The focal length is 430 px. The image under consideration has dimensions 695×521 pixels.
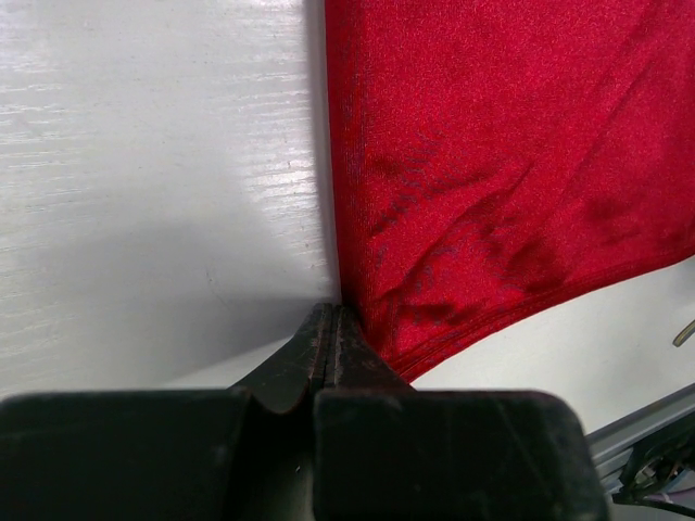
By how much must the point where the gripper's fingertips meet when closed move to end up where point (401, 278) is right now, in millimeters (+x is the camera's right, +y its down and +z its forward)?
(24, -12, 3)

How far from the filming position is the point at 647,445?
369 millimetres

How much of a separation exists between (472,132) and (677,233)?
159 millimetres

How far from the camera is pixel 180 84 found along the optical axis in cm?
10.1

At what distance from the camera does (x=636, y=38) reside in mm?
154

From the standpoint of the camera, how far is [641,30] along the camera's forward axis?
15.4cm

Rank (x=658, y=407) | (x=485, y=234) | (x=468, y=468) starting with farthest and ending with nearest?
(x=658, y=407)
(x=485, y=234)
(x=468, y=468)

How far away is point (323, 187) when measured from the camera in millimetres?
129

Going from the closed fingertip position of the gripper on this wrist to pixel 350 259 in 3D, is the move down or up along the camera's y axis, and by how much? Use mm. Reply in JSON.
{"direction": "up", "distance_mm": 18}

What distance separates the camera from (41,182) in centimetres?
9.8

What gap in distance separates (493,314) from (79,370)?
15.7 cm

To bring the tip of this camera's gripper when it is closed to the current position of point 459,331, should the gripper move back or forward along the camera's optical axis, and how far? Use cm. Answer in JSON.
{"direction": "forward", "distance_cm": 3.4}

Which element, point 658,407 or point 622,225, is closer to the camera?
point 622,225

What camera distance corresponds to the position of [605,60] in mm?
152

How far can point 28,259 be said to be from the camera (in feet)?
0.34

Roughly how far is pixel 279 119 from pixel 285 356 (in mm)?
63

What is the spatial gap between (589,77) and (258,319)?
0.15 meters

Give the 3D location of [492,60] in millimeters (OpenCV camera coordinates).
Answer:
(44, -64, 131)

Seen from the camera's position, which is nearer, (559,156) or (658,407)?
(559,156)

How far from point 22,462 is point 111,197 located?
8.9 centimetres

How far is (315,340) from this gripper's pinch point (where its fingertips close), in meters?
0.04

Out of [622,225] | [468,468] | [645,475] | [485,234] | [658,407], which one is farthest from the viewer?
[645,475]

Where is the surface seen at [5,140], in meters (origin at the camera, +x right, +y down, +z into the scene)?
(-0.075, -0.027, 0.092)

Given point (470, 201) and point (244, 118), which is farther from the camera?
point (470, 201)

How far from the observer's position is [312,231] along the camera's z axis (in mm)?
134

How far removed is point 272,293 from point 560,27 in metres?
0.13

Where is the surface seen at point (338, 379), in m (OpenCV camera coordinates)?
(-0.002, 0.022, 0.082)
